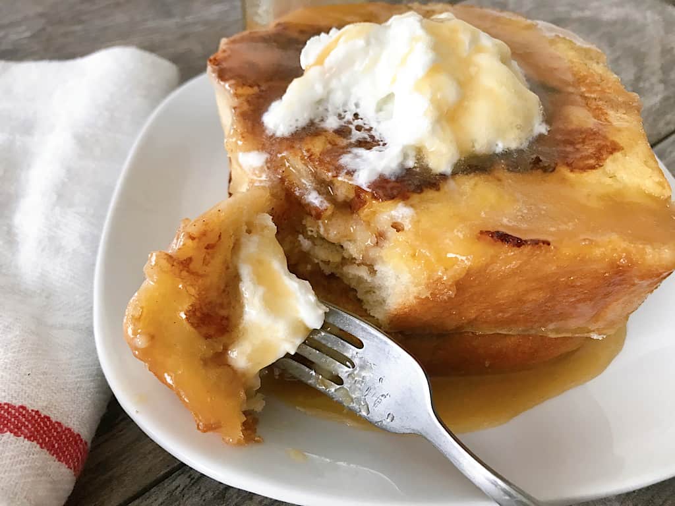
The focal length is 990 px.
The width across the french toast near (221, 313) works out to 0.045 m.
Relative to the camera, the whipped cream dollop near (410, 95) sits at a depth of 0.243 m.
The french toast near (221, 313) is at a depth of 0.237 m.
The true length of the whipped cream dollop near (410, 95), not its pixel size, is 0.066 m.
